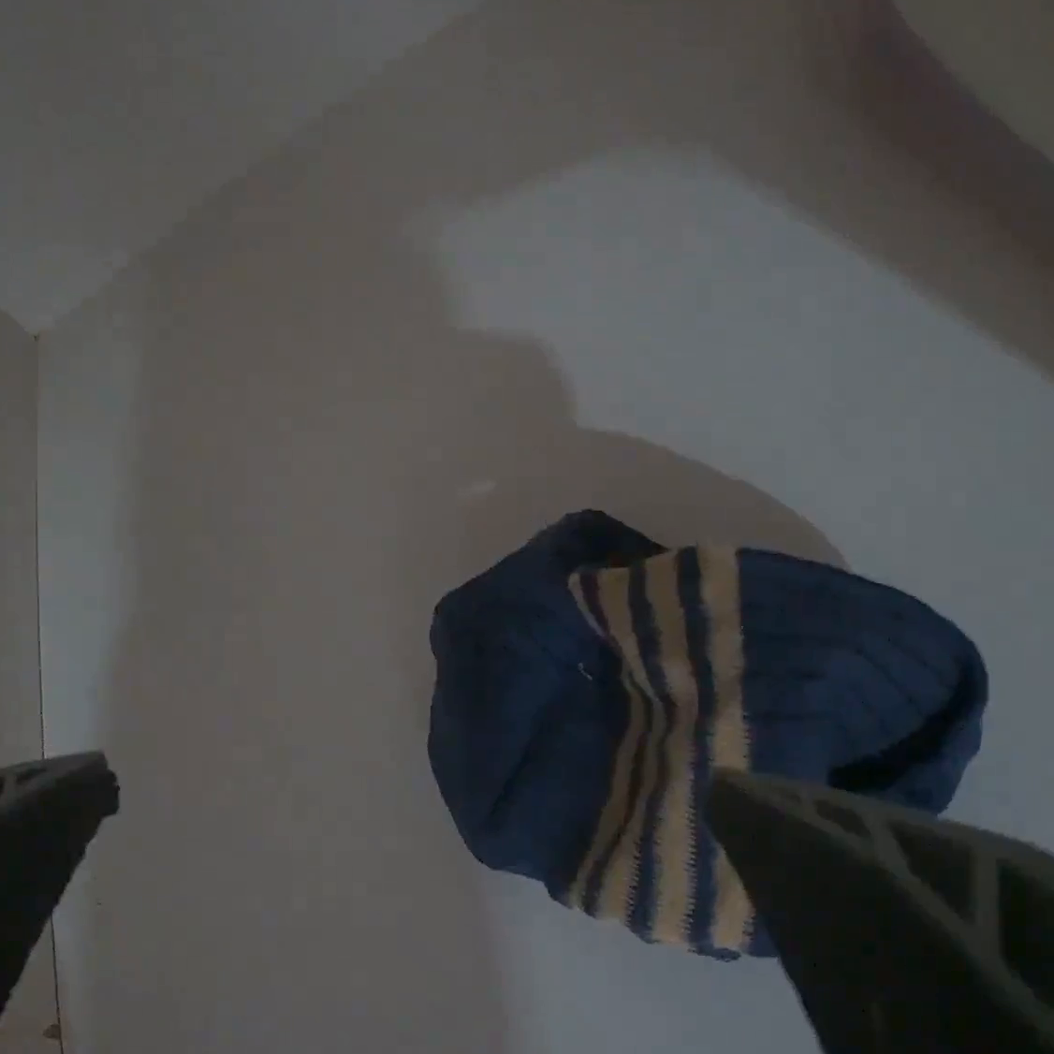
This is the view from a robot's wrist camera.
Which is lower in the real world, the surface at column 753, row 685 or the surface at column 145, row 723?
It's the surface at column 145, row 723.
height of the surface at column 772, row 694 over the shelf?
Its height is 0.06 m.
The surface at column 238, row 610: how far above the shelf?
Its height is 0.00 m.
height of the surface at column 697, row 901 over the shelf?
Its height is 0.04 m.
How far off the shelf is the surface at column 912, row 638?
It's 0.05 m up.
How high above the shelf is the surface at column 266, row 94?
It's 0.03 m up.
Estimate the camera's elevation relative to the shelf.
The camera is at 0.23 m.
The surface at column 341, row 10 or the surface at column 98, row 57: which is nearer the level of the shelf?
The surface at column 341, row 10 is lower.
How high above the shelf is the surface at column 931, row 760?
Its height is 0.03 m.
